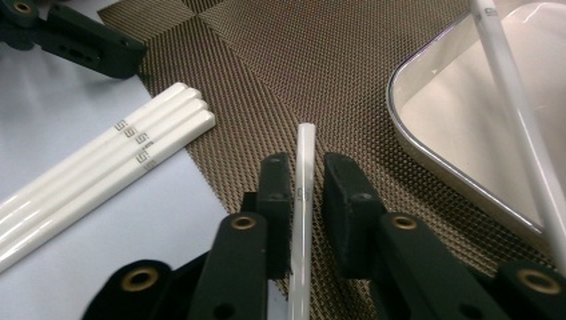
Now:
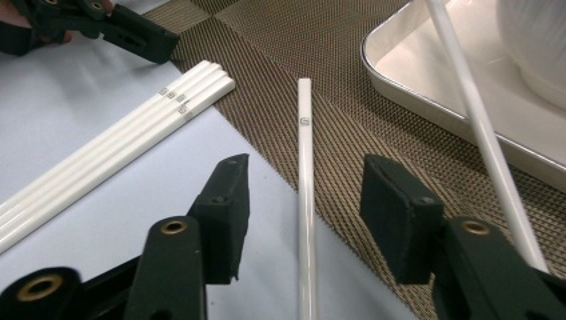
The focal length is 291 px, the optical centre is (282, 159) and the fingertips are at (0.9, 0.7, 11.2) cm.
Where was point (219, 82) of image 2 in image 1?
[194, 117]
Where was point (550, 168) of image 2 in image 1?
out of view
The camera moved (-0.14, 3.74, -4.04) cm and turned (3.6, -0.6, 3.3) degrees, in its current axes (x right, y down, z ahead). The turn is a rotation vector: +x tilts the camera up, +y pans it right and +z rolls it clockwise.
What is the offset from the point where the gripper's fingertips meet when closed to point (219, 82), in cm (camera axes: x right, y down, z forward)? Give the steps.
Same point in image 1: (194, 117)
Lens distortion: small
With the camera's turn undone = (194, 117) rotated by (-3.6, 0.6, -3.3) degrees = (196, 141)
Disparity in y = 141 - 82 = 59 px
Pixels from centre = 141 - 159 = -18 px
Depth = (focal length * move down - pixels from centre * move ahead) / disparity = (291 * 3.74 - (-18) * (-4.04)) / 59 = (1088.34 - 72.72) / 59 = 1015.62 / 59 = 17.2 cm
Right of the camera = (x - centre x) * depth / focal length = (219 - 282) * 17.2 / 291 = -3.7 cm
Down from the camera = (y - centre y) * depth / focal length = (82 - 159) * 17.2 / 291 = -4.6 cm
From the fingertips = (right, down, depth) - fingertips = (-3.7, -4.6, 17.2) - (0.9, 0.7, 11.2) = (-4.6, -5.3, 6.0) cm
Would the fingertips close on that exact spot? no
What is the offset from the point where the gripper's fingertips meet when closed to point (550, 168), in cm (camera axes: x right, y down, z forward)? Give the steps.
Same point in image 1: out of view, so can't triangulate
Depth ~ 10.8 cm
Right of the camera ~ 10.1 cm
Down from the camera ~ 0.3 cm
From the fingertips = (right, down, depth) - fingertips = (10.1, 0.3, 10.8) - (0.9, 0.7, 11.2) = (9.2, -0.4, -0.4) cm
Would the fingertips close on that exact spot? no
